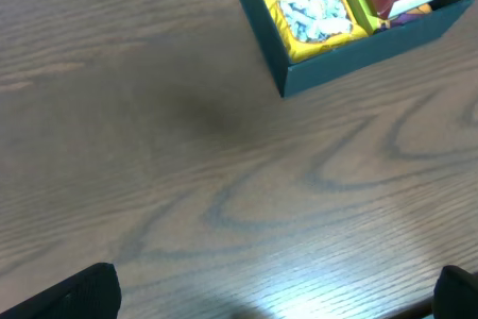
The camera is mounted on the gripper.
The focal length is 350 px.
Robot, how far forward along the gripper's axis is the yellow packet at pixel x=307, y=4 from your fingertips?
13.3 inches along the approach axis.
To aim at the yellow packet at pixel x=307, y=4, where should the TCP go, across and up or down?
Needs 1.4 inches to the right and 2.4 inches up to point at the yellow packet at pixel x=307, y=4.
